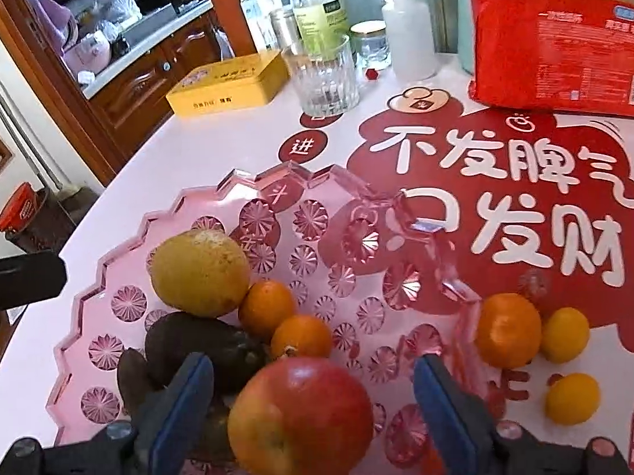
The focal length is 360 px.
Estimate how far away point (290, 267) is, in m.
0.265
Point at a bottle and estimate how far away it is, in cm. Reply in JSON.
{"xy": [409, 31], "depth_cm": 37.0}
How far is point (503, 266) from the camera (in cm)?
24.1
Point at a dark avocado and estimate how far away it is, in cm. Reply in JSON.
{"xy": [235, 356], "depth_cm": 20.9}
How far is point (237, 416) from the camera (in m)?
0.157
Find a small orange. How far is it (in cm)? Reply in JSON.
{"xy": [268, 303], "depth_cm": 22.8}
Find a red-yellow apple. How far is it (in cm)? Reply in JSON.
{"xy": [300, 424], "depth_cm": 14.2}
